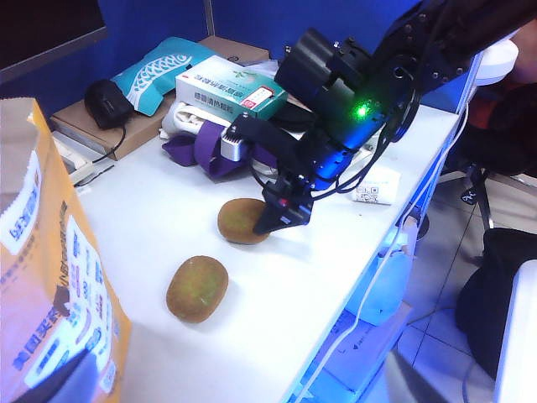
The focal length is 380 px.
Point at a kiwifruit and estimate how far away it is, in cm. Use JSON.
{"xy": [239, 214], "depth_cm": 47.2}
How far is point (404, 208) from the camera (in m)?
0.551
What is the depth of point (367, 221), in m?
0.526
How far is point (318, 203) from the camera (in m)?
0.552
